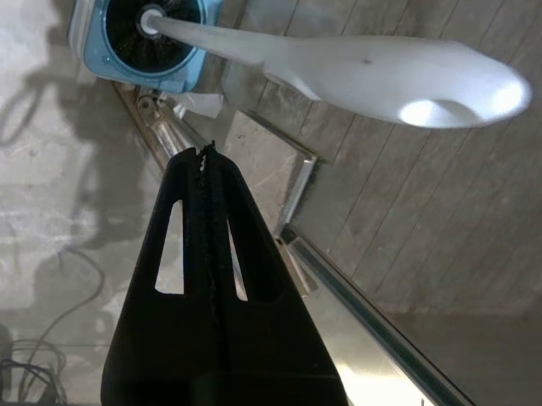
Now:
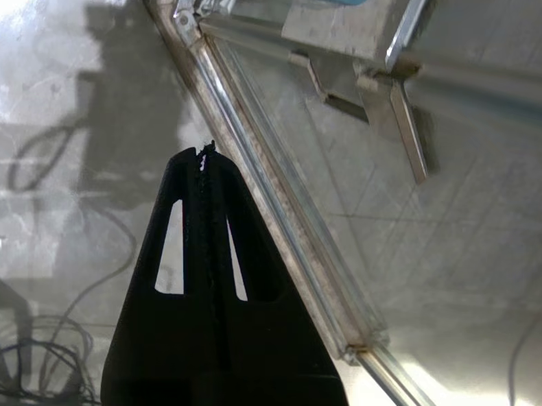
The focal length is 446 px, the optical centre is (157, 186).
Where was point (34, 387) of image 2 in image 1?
[14, 399]
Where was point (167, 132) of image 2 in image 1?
[130, 185]
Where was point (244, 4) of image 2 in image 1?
[191, 119]
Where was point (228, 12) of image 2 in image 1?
[179, 116]
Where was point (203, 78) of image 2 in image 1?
[161, 148]
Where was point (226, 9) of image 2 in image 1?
[178, 114]
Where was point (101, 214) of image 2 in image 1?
[74, 253]
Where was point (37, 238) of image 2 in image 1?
[17, 275]
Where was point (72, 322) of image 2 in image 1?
[47, 344]
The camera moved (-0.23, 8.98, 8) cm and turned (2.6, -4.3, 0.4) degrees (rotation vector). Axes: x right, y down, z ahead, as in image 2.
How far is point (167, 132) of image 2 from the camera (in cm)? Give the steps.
Match in image 1: (130, 185)
Lens distortion: small
With the camera's turn undone = (130, 185) rotated by (-2.6, 4.3, -0.4) degrees = (164, 205)
Disparity in y = 205 - 132 = 73 px
Pixels from centre = 205 - 186 = 19 px
Depth = (focal length · move down - pixels from centre · move ahead) / disparity = (446 · 8.98 - 19 · 8) / 73 = (4005.08 - 152) / 73 = 3853.08 / 73 = 52.8 cm
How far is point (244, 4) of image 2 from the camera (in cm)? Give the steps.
Match in image 1: (191, 119)
Lens distortion: small
With the camera's turn undone = (191, 119) rotated by (-2.6, 4.3, -0.4) degrees = (224, 139)
Disparity in y = 139 - 4 = 135 px
Pixels from centre = 139 - 186 = -47 px
Depth = (focal length · move down - pixels from centre · move ahead) / disparity = (446 · 8.98 - (-47) · 8) / 135 = (4005.08 - (-376)) / 135 = 4381.08 / 135 = 32.5 cm
